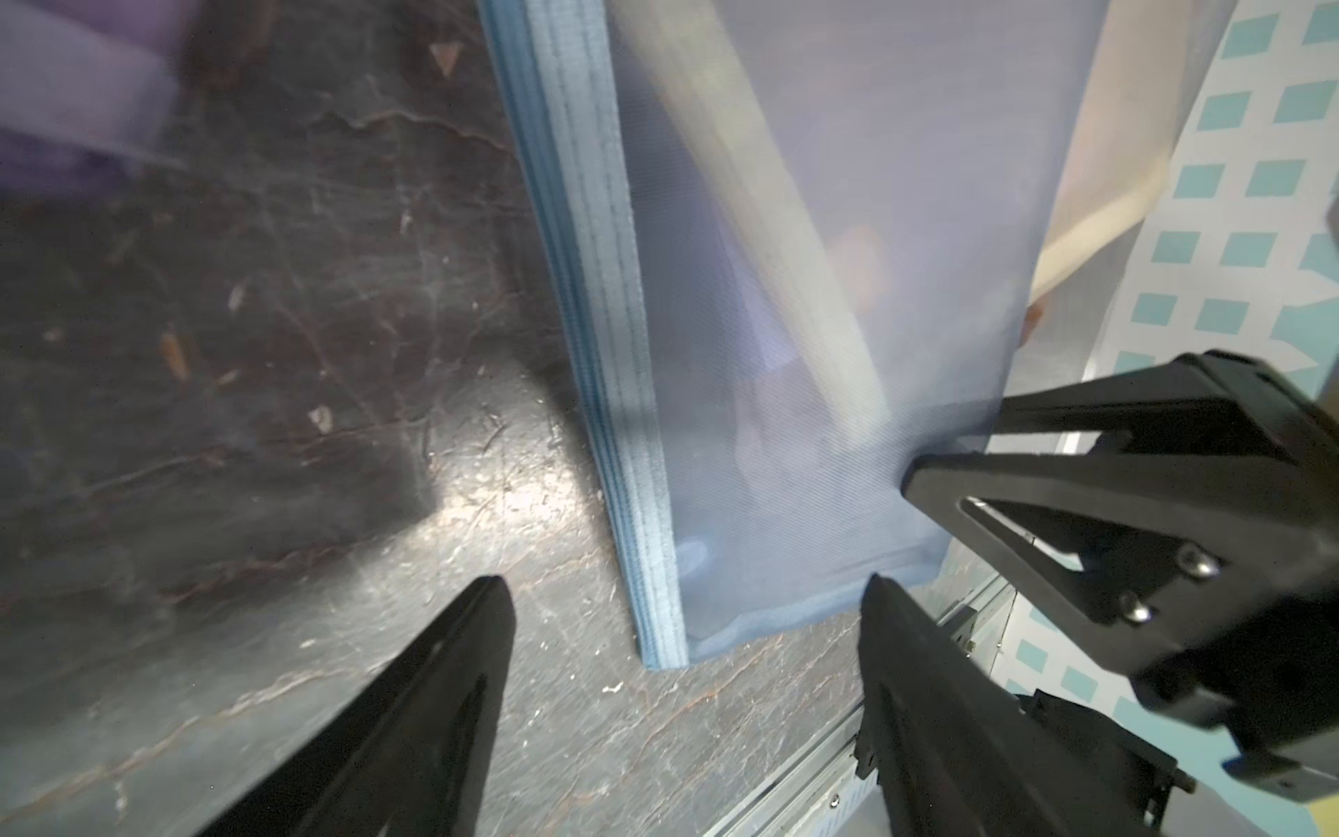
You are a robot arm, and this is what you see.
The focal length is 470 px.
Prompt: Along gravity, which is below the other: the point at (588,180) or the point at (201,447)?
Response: point at (201,447)

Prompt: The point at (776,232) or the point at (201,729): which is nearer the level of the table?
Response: point at (201,729)

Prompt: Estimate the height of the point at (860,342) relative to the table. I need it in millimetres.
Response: 40

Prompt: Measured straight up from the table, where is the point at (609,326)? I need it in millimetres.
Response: 20

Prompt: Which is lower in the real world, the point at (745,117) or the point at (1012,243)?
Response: point at (745,117)

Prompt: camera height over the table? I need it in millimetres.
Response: 107

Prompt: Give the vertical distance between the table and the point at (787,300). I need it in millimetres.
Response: 33

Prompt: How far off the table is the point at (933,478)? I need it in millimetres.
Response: 55

